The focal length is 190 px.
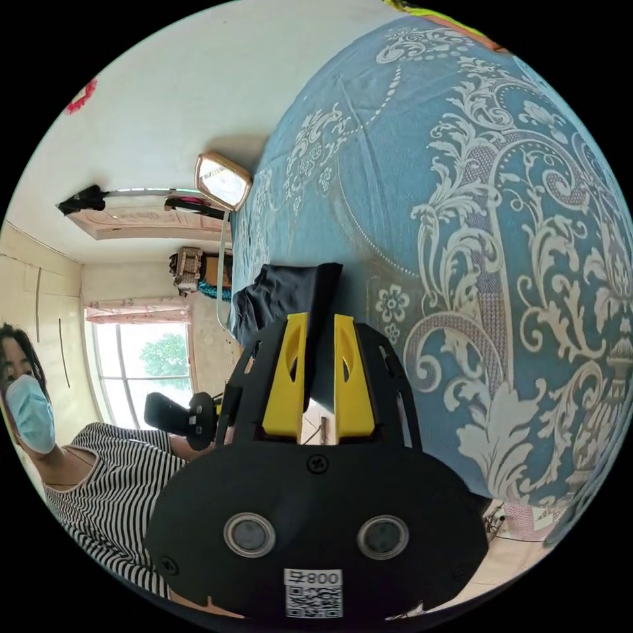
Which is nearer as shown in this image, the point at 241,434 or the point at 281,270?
the point at 241,434

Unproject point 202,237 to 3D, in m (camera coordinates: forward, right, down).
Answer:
(1.875, -1.458, -1.045)

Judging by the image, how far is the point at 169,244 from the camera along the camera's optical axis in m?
1.819

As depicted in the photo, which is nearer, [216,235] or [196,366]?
[216,235]

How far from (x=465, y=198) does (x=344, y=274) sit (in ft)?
0.569

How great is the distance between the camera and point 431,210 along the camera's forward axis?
0.138 metres

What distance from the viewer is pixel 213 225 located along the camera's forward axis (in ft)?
5.575

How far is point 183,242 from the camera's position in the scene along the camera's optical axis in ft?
6.096

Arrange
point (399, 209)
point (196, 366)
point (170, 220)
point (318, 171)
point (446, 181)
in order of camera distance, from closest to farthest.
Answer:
point (446, 181), point (399, 209), point (318, 171), point (170, 220), point (196, 366)

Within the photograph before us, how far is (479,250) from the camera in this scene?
107 mm

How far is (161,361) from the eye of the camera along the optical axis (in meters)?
2.712

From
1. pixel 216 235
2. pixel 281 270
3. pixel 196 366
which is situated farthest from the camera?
pixel 196 366

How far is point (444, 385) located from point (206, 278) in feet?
9.360

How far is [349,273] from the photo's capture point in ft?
0.785

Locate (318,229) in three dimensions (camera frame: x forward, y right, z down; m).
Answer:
(0.303, -0.003, -0.165)

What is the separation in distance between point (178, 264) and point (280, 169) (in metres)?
2.314

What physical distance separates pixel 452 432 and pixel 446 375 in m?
0.052

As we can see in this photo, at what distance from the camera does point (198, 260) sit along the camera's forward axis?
2.105m

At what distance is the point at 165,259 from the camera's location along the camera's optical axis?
2.288m

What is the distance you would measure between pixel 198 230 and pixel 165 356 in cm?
246.3

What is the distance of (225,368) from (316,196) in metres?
3.660

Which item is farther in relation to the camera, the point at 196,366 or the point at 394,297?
the point at 196,366

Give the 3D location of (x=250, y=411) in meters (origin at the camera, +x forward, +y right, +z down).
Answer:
(0.063, -0.027, 0.034)
